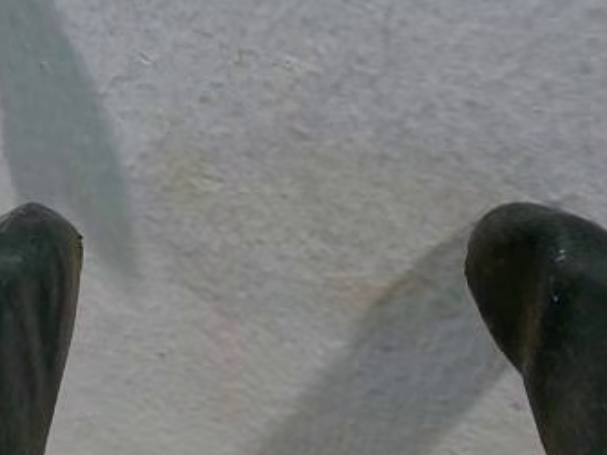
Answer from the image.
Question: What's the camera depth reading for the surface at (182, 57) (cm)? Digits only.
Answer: 11.9

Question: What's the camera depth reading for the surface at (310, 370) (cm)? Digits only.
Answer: 13.6

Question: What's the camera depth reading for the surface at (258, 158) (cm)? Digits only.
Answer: 12.0

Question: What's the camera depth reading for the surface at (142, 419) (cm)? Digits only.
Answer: 17.7

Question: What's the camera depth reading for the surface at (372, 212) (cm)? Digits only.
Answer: 11.1

